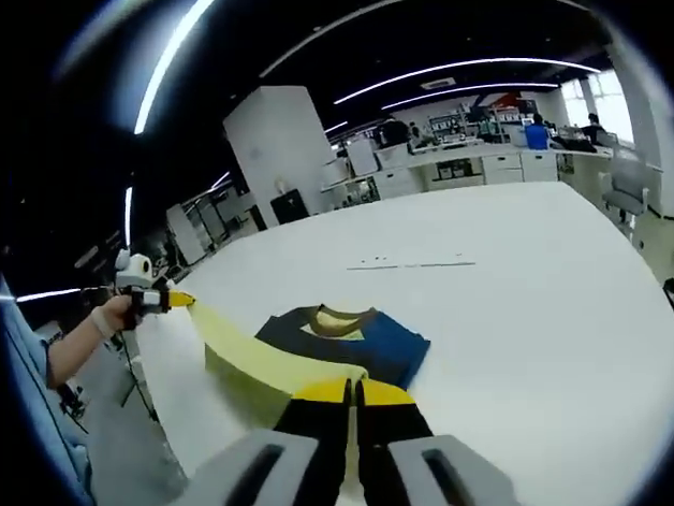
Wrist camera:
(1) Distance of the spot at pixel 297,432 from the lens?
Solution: 5.8 cm
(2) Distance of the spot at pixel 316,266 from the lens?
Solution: 65.2 cm
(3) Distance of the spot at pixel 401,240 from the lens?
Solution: 59.8 cm
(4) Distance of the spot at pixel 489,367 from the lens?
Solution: 19.6 cm
